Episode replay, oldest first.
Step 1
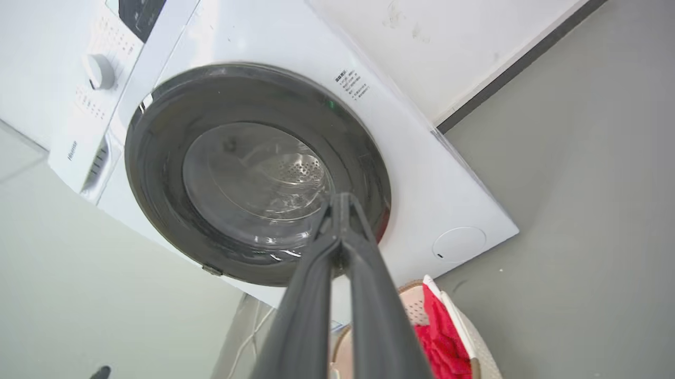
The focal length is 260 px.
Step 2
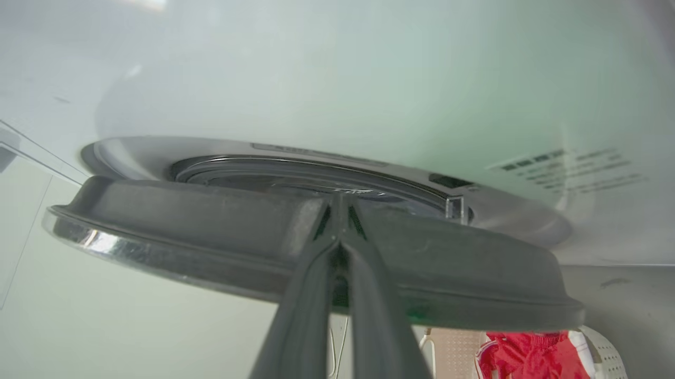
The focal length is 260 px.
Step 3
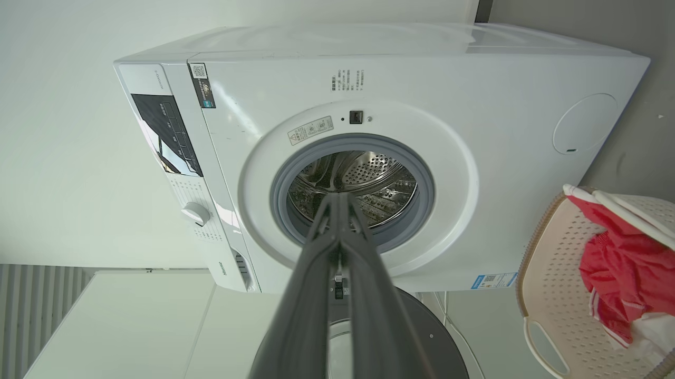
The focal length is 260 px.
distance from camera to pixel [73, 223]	135.5 cm
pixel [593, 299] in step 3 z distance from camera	45.4 cm
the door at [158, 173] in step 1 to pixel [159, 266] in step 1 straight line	100.9 cm
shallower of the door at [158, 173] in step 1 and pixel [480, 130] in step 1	the door at [158, 173] in step 1
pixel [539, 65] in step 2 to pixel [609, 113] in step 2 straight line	3.2 cm
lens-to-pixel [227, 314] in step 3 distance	133.9 cm
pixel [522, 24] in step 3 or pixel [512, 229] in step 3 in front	pixel [512, 229] in step 3
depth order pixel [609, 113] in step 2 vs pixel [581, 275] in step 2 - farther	pixel [581, 275] in step 2
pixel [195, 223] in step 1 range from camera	55.9 cm
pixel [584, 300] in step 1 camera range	41.7 cm
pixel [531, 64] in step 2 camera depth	5.8 cm
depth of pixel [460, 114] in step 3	41.2 cm
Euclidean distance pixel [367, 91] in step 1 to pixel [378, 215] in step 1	21.5 cm
